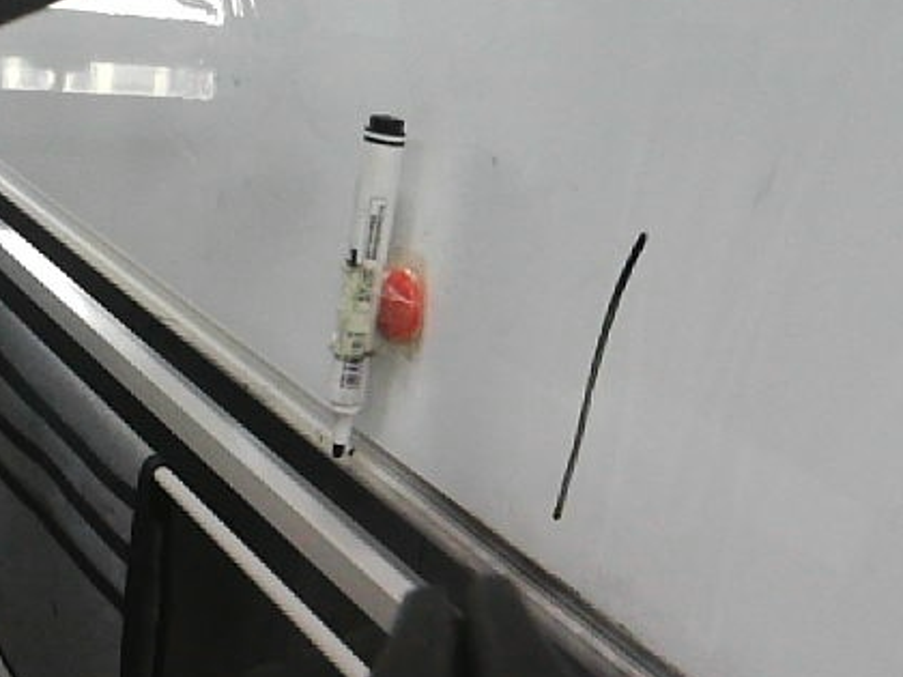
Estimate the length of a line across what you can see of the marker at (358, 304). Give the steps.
Real span ≈ 13.8 cm
Edges: (336, 456), (387, 117)
Span in pixels = sqrt((387 - 336)^2 + (456 - 117)^2) = 343 px
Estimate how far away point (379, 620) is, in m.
0.443
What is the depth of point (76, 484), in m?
0.683
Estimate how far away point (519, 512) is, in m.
0.373
